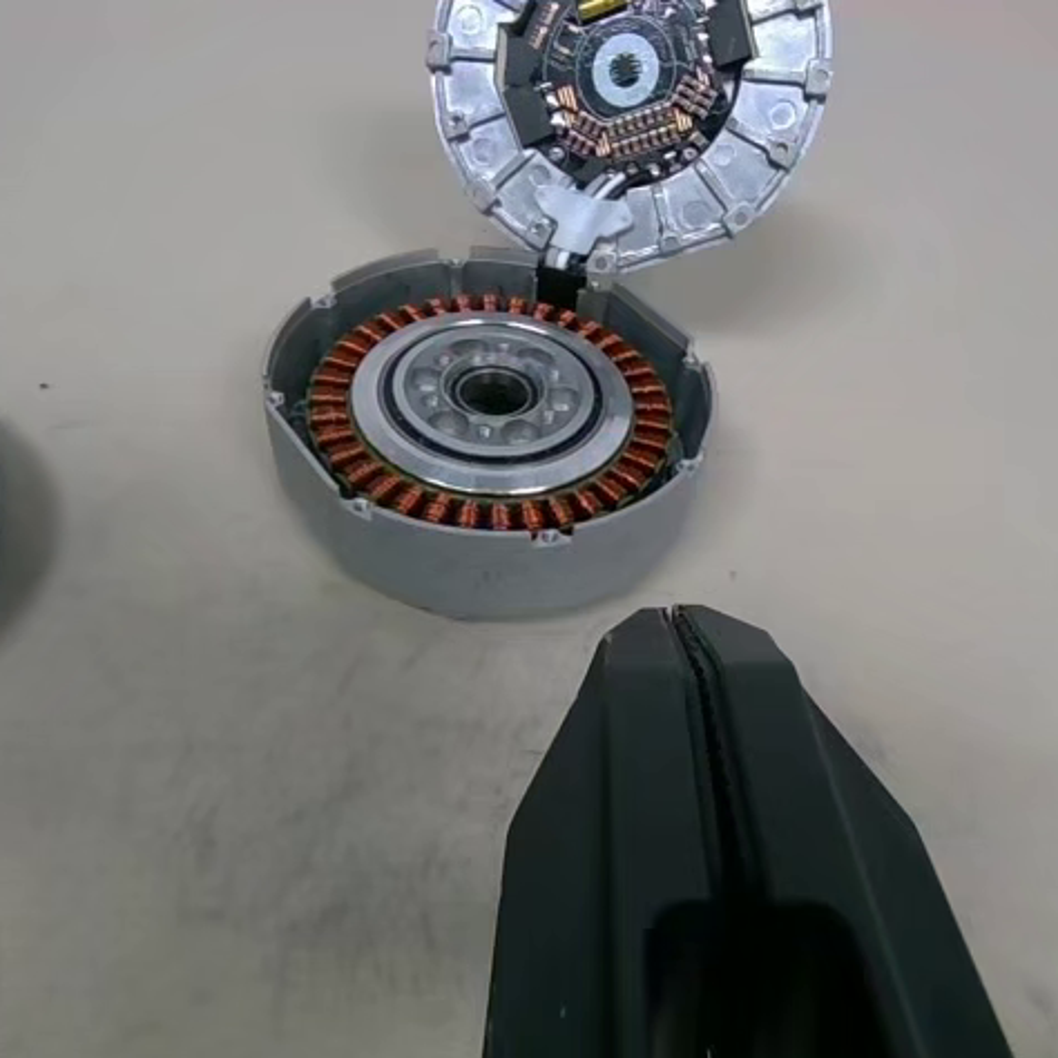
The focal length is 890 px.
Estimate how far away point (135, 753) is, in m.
0.15
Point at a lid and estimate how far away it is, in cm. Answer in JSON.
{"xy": [626, 132], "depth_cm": 21.3}
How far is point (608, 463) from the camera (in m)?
0.18
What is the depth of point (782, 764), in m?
0.07
